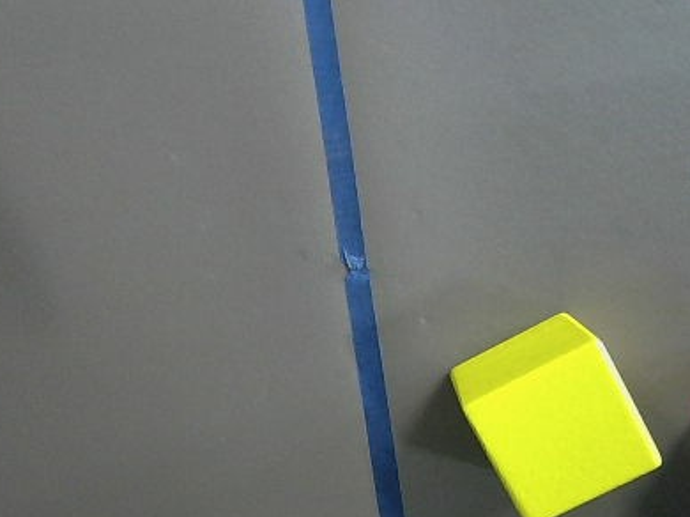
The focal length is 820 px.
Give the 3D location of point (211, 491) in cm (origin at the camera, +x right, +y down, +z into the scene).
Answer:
(-5.4, 9.3, 32.3)

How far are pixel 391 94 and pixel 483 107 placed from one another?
34 mm

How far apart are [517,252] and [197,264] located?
0.121 metres

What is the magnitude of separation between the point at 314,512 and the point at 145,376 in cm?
8.6

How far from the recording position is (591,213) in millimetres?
308

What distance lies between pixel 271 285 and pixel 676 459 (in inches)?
6.68

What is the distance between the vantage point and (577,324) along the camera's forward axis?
28.7cm

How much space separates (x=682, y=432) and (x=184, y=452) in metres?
0.193

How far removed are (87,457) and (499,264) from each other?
0.179 meters

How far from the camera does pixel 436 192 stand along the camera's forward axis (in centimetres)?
30.9

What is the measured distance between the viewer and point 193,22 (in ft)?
0.997

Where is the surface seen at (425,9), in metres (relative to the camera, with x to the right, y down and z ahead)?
(0.028, -0.088, 0.302)

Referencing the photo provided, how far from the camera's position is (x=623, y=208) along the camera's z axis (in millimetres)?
308

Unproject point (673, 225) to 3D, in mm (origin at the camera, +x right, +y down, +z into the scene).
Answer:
(120, -12, 308)

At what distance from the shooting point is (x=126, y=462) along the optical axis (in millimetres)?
323

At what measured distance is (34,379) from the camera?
12.58 inches

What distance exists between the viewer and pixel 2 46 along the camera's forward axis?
30.6cm

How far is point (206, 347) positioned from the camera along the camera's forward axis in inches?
12.47
